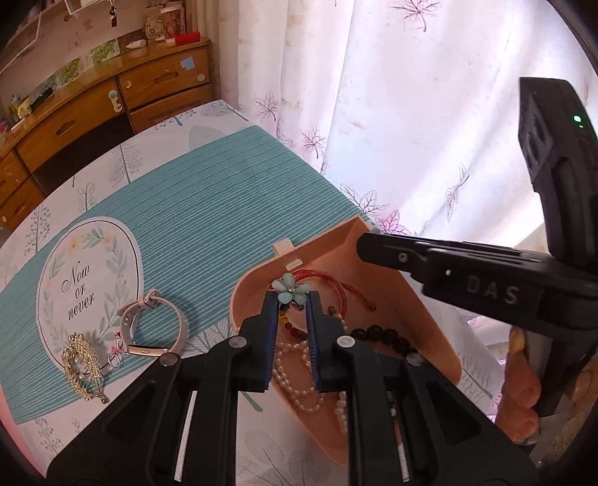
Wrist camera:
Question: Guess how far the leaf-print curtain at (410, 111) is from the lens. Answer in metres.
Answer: 0.246 metres.

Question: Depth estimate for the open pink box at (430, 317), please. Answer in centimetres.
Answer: 15.4 centimetres.

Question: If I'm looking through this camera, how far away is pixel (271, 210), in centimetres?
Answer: 25.2 centimetres.

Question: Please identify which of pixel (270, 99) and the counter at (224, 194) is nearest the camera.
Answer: The counter at (224, 194).

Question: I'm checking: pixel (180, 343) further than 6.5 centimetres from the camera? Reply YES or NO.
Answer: YES.

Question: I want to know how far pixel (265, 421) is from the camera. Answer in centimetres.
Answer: 14.3 centimetres.

